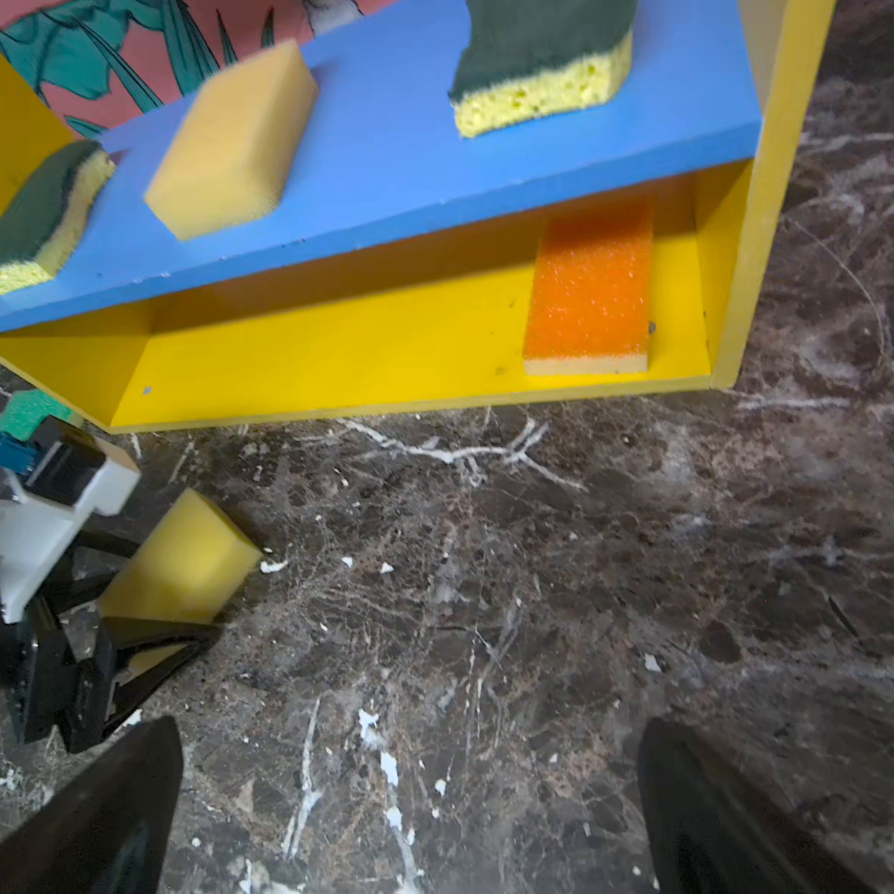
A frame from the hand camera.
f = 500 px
- For the yellow sponge seen at (220, 178) to have a larger x coordinate than the orange sponge seen at (587, 327), which way must the x-axis increase across the image: left or right?
(A) left
(B) right
- A
- If x increases rightward in the image, is the image x of the green sponge seen at (36, 234) minus the image x of the yellow sponge seen at (220, 178) negative or positive?
(A) positive
(B) negative
- B
- Does the orange sponge seen at (587, 327) sit sideways between the green sponge seen at (36, 234) and the image's right edge?
(A) yes
(B) no
- A
